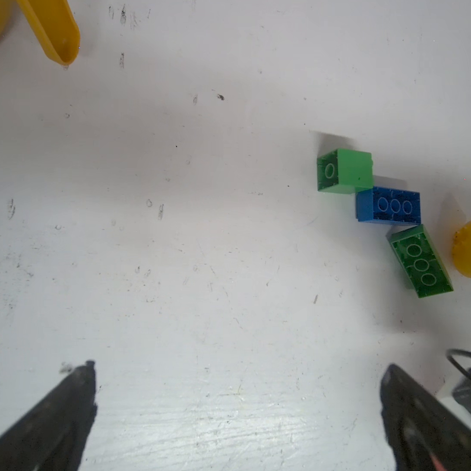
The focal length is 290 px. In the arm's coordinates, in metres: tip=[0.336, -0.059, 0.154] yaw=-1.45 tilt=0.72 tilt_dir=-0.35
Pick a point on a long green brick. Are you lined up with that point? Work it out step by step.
Long green brick: pixel (415, 251)
Spot straight below the gripper: (169, 313)
Error right in the image ≈ 0.240 m
Error up in the image ≈ 0.045 m
Image right, in the arm's axes = (cos(yaw), sin(yaw)) = (cos(-1.45), sin(-1.45)) = (0.121, -0.993)
Image up, in the arm's axes = (-sin(yaw), cos(yaw)) = (0.993, 0.121)
Move = error right × image right + error up × image up = 0.240 × (0.121, -0.993) + 0.045 × (0.993, 0.121) = (0.074, -0.233) m
Goal = tip + move = (0.336, -0.059) + (0.074, -0.233) = (0.410, -0.292) m
Length of the move = √(0.074² + (-0.233)²) = 0.244 m
Lined up (within 0.02 m)? 0.244 ≥ 0.02, so no
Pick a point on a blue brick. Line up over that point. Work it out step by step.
Blue brick: pixel (383, 204)
Spot straight below the gripper: (169, 313)
Error right in the image ≈ 0.202 m
Error up in the image ≈ 0.088 m
Image right, in the arm's axes = (cos(yaw), sin(yaw)) = (cos(-1.45), sin(-1.45)) = (0.121, -0.993)
Image up, in the arm's axes = (-sin(yaw), cos(yaw)) = (0.993, 0.121)
Move = error right × image right + error up × image up = 0.202 × (0.121, -0.993) + 0.088 × (0.993, 0.121) = (0.112, -0.190) m
Goal = tip + move = (0.336, -0.059) + (0.112, -0.190) = (0.448, -0.249) m
Length of the move = √(0.112² + (-0.190)²) = 0.221 m
Lined up before the move (within 0.02 m)? 0.221 ≥ 0.02, so no
